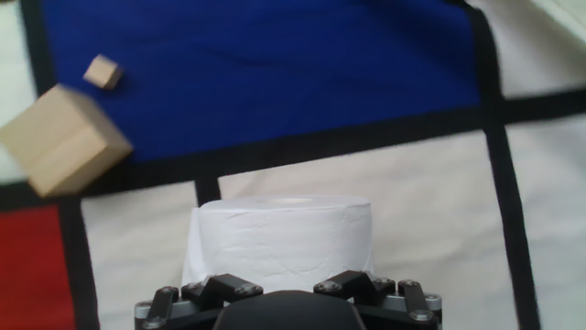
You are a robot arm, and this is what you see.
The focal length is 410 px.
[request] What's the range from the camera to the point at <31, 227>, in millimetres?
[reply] 354 mm
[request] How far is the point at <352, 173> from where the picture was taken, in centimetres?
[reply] 36.9 cm
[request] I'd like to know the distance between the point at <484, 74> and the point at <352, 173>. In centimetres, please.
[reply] 15.0 cm
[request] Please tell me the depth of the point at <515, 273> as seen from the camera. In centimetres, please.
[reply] 37.2 cm
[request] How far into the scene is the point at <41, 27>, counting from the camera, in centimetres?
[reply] 36.0 cm
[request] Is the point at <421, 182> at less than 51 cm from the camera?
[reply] Yep
